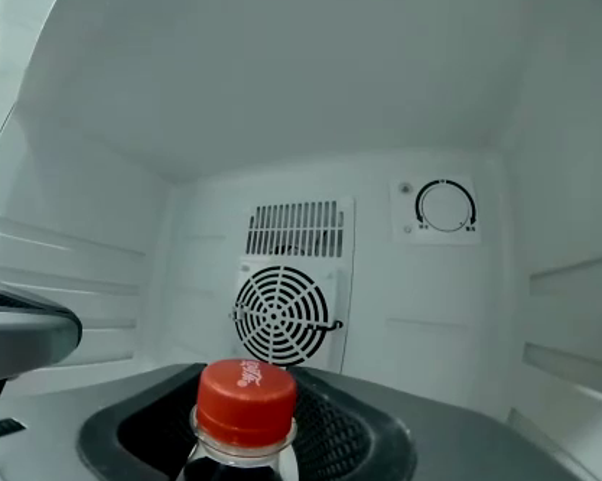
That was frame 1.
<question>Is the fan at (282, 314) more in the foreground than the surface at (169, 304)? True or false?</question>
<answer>true</answer>
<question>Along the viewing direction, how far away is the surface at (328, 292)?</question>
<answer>17.8 cm</answer>
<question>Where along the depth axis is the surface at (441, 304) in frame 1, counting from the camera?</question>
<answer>15.3 cm</answer>
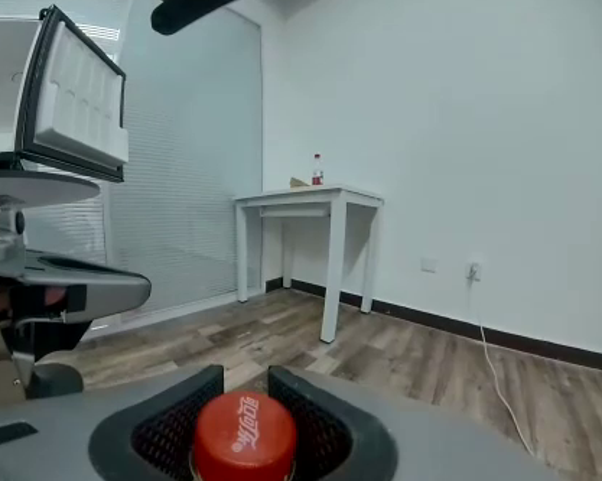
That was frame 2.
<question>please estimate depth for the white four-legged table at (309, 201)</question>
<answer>106.9 cm</answer>
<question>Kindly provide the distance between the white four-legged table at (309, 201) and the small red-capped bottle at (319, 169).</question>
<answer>32.3 cm</answer>
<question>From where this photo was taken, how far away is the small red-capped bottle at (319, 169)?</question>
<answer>128.7 cm</answer>
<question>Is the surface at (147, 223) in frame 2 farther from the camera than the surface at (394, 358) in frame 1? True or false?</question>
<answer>true</answer>
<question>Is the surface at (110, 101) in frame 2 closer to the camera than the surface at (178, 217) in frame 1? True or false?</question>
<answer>false</answer>
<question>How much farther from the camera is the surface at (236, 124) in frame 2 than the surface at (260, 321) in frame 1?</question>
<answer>124.0 cm</answer>
